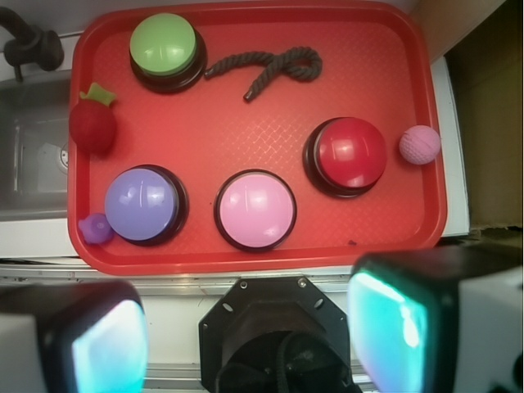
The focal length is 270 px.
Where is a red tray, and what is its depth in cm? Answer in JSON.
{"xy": [201, 133], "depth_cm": 31.5}
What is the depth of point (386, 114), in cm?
31.7
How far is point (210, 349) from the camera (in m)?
0.255
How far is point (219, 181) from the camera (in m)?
0.310
